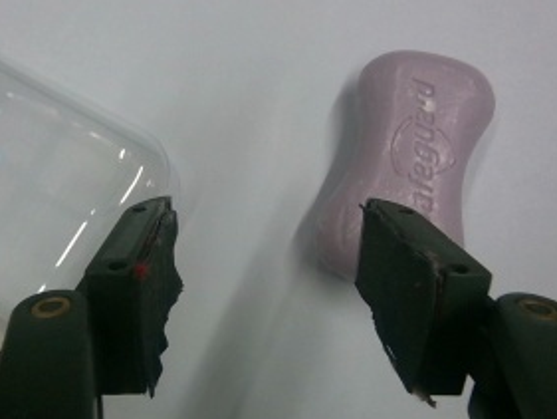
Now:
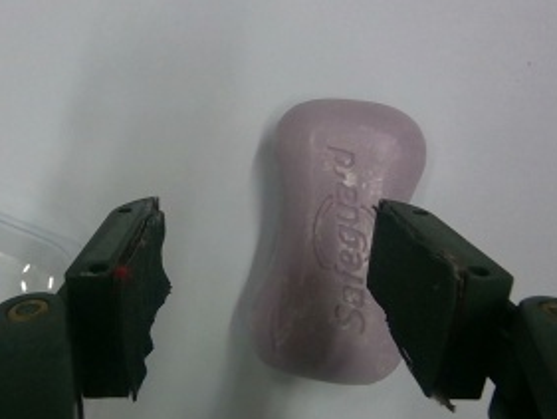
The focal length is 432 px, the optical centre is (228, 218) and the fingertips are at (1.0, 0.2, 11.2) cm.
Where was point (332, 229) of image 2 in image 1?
[409, 144]
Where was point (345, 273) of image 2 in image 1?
[417, 181]
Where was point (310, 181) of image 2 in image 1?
[393, 104]
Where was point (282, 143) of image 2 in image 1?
[366, 81]
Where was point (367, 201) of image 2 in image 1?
[443, 126]
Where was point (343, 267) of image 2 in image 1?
[416, 176]
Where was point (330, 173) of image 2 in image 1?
[412, 99]
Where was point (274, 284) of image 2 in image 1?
[348, 188]
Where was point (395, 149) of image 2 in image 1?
[471, 89]
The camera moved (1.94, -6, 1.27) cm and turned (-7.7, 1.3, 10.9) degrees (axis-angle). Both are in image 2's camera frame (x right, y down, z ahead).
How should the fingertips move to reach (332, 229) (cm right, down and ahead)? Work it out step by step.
Same point in image 1: (409, 144)
Lens distortion: small
Without the rotation = (409, 144) rotated by (7.7, -1.3, -10.9) degrees = (381, 50)
Disparity in y = 50 − 229 = -179 px
Pixels from centre = 50 − 218 = -168 px
Depth = (focal length × move down − pixels from centre × move ahead) / disparity = (432 × (-6) − (-168) × 1.27) / (-179) = (-2592 − (-213.36)) / (-179) = -2378.64 / (-179) = 13.3 cm
Right of the camera = (x − centre x) × depth / focal length = (332 − 228) × 13.3 / 432 = 3.2 cm
Down from the camera = (y − centre y) × depth / focal length = (229 − 218) × 13.3 / 432 = 0.3 cm
From the fingertips = (right, down, depth) − fingertips = (3.2, 0.3, 13.3) − (1.0, 0.2, 11.2) = (2.2, 0.1, 2.1) cm
Would the fingertips close on that exact spot? no
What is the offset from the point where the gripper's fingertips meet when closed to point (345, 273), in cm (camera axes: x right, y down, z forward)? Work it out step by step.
Same point in image 1: (417, 181)
Lens distortion: small
Without the rotation = (417, 181) rotated by (7.7, -1.3, -10.9) degrees = (394, 87)
Disparity in y = 87 − 273 = -186 px
Pixels from centre = 87 − 218 = -131 px
Depth = (focal length × move down − pixels from centre × move ahead) / disparity = (432 × (-6) − (-131) × 1.27) / (-186) = (-2592 − (-166.37)) / (-186) = -2425.63 / (-186) = 13.0 cm
Right of the camera = (x − centre x) × depth / focal length = (345 − 228) × 13.0 / 432 = 3.5 cm
Down from the camera = (y − centre y) × depth / focal length = (273 − 218) × 13.0 / 432 = 1.7 cm
From the fingertips = (right, down, depth) − fingertips = (3.5, 1.7, 13.0) − (1.0, 0.2, 11.2) = (2.5, 1.5, 1.8) cm
Would the fingertips close on that exact spot? no
